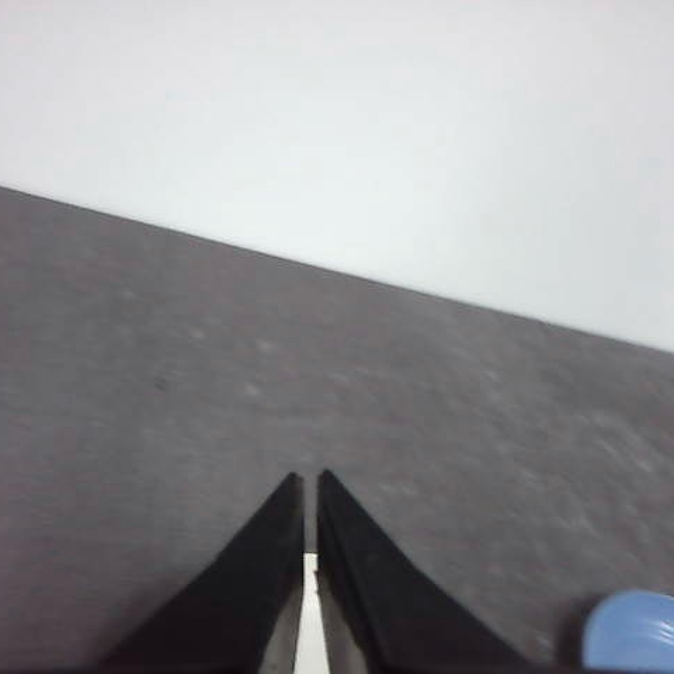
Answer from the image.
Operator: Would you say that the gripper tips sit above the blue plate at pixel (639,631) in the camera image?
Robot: yes
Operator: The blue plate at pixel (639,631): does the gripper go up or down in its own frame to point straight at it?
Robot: down
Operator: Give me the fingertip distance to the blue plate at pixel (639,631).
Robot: approx. 43.8 centimetres
